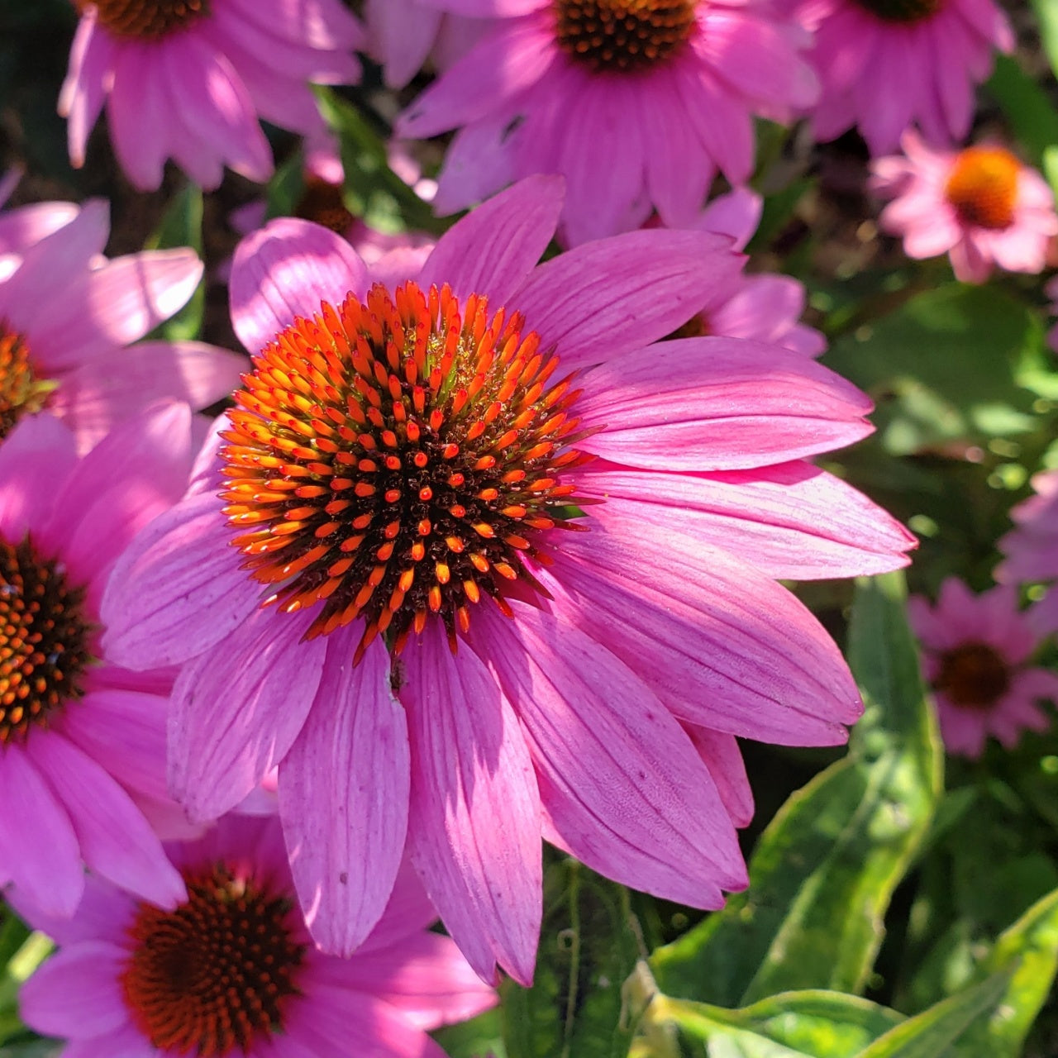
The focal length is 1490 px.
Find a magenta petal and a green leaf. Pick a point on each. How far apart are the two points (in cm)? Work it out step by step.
Magenta petal: pixel (474, 808), depth ≈ 15.3 cm
Green leaf: pixel (828, 840), depth ≈ 20.7 cm
Difference in the image plane ≈ 4.9 cm
Depth difference = 20.7 - 15.3 = 5.4 cm
Straight-line distance = sqrt(difference in the image plane^2 + depth difference^2) = sqrt(4.9^2 + 5.4^2) = 7.3 cm
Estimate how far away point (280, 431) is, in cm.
16.8
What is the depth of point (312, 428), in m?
0.165
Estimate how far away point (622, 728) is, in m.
0.152
